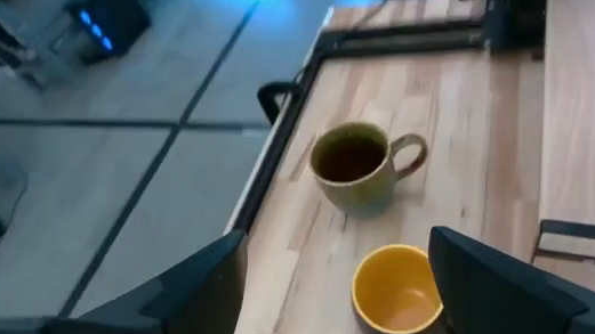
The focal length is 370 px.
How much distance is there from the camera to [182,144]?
2.241 meters

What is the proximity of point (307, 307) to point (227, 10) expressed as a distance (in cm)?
305.4

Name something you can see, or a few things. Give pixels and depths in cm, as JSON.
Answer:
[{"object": "olive mug", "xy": [354, 165], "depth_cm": 51.5}]

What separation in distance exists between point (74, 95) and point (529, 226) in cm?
352.1

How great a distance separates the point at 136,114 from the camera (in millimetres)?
2625

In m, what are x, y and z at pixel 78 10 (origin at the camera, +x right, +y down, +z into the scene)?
(-1.753, -1.249, 2.994)

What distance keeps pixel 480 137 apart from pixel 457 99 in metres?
0.088

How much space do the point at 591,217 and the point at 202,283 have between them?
1.091ft

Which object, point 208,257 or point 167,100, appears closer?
point 208,257

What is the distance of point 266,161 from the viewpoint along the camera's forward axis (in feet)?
2.117

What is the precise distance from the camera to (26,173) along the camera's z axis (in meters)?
2.645

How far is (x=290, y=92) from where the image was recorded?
0.725m

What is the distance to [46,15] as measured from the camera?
303.2 centimetres

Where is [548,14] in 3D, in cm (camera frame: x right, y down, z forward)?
(29.9, -18.2, 43.9)

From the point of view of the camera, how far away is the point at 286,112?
27.79 inches

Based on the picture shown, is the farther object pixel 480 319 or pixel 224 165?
pixel 224 165

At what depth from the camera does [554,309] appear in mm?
59

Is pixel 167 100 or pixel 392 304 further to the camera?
pixel 167 100
